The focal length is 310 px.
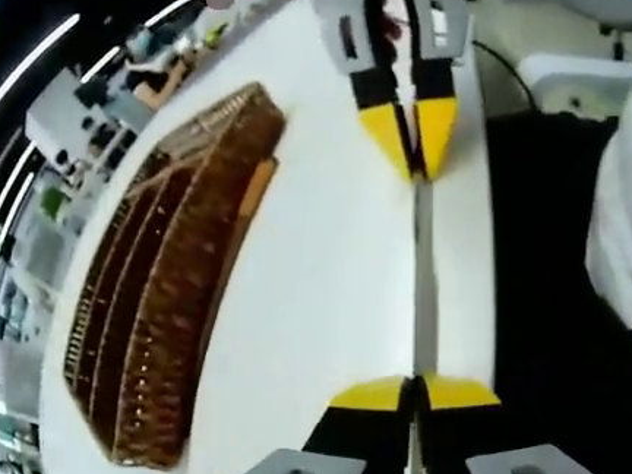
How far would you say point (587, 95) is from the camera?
0.250 metres

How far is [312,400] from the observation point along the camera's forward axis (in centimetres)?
13.7

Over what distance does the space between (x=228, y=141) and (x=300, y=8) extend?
937 millimetres

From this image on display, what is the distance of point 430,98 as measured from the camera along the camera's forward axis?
14.0 cm

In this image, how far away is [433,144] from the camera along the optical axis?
0.152 meters

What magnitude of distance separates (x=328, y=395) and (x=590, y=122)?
0.387 meters

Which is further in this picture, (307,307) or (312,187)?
(312,187)

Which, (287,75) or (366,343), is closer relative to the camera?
(366,343)

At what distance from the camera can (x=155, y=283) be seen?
183 millimetres

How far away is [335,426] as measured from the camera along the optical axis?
0.073 meters

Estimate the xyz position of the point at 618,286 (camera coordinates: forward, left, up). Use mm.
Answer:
(129, -195, -33)

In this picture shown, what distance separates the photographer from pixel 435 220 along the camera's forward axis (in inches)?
5.97

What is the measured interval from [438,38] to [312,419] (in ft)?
0.666

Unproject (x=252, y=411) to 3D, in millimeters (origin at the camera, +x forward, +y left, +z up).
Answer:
(152, 41, -95)

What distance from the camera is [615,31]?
561mm

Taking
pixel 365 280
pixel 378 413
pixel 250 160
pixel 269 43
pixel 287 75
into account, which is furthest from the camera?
pixel 269 43

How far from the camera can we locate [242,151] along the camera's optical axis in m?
0.257

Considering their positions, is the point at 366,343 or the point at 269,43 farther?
the point at 269,43

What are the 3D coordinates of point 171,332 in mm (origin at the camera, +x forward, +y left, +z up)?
(187, 101, -61)

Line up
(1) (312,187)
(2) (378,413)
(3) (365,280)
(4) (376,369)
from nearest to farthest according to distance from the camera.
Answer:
(2) (378,413), (4) (376,369), (3) (365,280), (1) (312,187)

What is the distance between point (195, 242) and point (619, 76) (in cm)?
50.7

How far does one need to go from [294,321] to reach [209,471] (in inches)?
4.65

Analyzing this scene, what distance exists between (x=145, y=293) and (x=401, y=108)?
191mm
